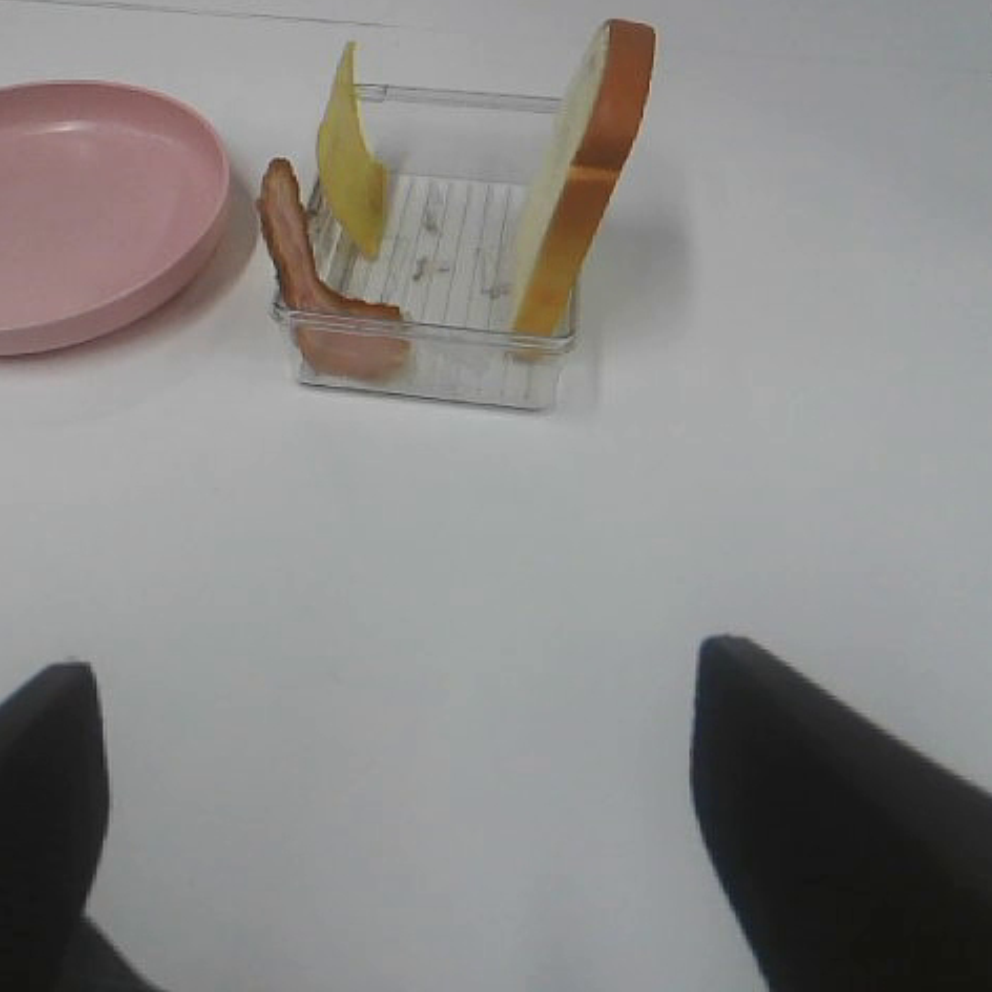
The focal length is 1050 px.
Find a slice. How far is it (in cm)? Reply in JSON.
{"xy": [600, 118], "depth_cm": 41.1}
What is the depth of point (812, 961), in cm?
9.4
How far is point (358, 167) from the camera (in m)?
0.55
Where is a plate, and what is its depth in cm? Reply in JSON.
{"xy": [19, 219], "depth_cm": 56.1}
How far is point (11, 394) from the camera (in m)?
0.49
